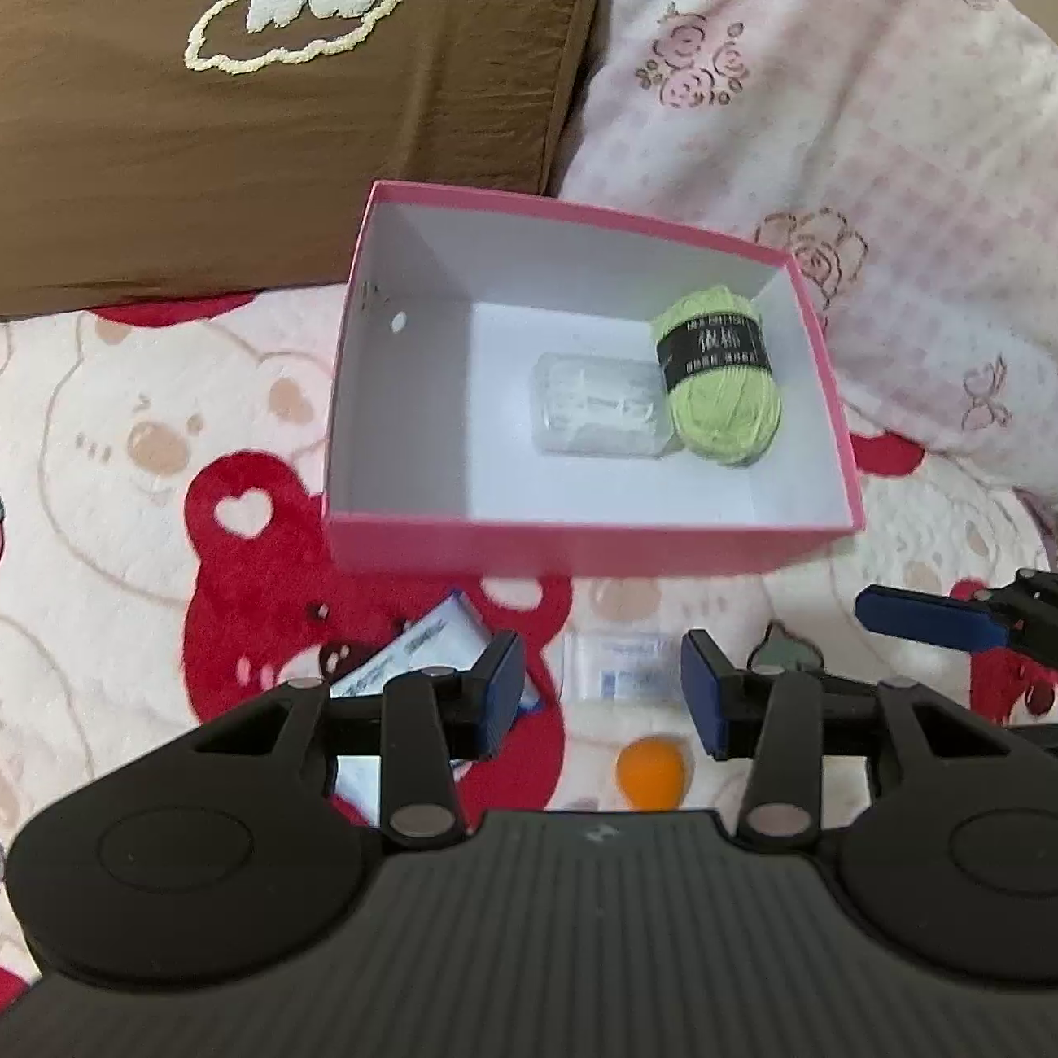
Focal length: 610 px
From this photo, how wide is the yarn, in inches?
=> 2.8 inches
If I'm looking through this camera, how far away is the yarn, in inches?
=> 14.7 inches
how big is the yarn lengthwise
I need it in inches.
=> 4.8 inches
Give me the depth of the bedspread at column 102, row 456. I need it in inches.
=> 11.7 inches
